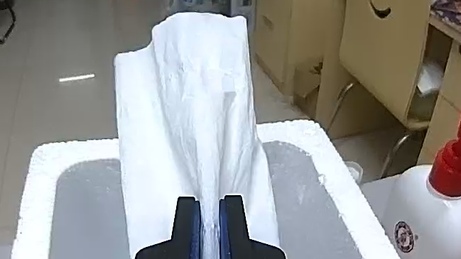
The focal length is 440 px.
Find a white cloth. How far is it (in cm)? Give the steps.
Pixel: (186, 112)
Edge pixels: (121, 181), (266, 160)
Span in pixels = sqrt((266 - 121)^2 + (181 - 160)^2) = 147 px
Physical span ≈ 4.8 cm
Distance from the camera = focal length * physical span / span in pixels = 440 * 4.8 / 147 = 14.4 cm
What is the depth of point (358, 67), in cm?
125.3
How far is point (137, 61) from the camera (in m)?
0.169
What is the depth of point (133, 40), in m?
2.496
